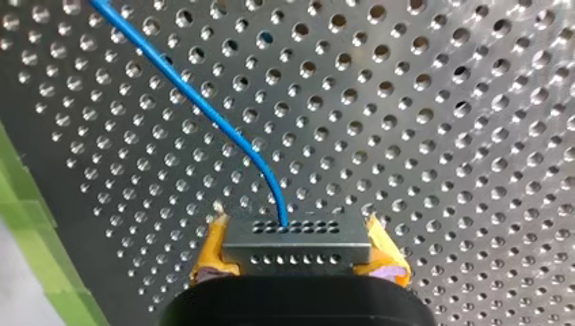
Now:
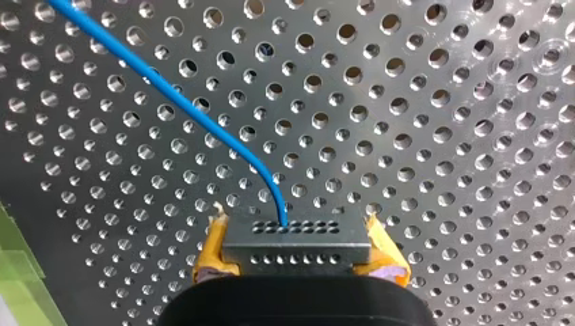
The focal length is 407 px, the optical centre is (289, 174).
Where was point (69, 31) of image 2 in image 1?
[93, 23]
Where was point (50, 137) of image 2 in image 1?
[76, 118]
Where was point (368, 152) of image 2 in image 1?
[360, 132]
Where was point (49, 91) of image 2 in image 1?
[75, 77]
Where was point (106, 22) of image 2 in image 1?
[125, 14]
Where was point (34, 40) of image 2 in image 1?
[62, 30]
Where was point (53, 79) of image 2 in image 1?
[78, 66]
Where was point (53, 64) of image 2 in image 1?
[79, 52]
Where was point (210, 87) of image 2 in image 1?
[217, 72]
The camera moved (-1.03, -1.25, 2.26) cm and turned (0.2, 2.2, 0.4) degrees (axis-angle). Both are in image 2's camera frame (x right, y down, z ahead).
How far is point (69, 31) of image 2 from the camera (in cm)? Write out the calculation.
In image 1: (93, 23)
Lens distortion: small
Corrected for the turn = (93, 23) rotated by (-0.2, -2.2, -0.4) degrees = (73, 23)
Shift in y = 23 − 31 = -8 px, too small to triangulate
Estimated depth ≈ 20.2 cm
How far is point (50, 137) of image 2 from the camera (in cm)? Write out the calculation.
In image 1: (76, 118)
Lens distortion: small
Corrected for the turn = (76, 118) rotated by (-0.2, -2.2, -0.4) degrees = (55, 120)
Shift in y = 120 − 137 = -17 px
Pixels from centre = 120 − 174 = -54 px
Depth = (focal length × move down − pixels from centre × move ahead) ÷ shift = (407 × (-1.25) − (-54) × 2.26) ÷ (-17) = (-508.75 − (-122.04)) ÷ (-17) = -386.71 ÷ (-17) = 22.7 cm
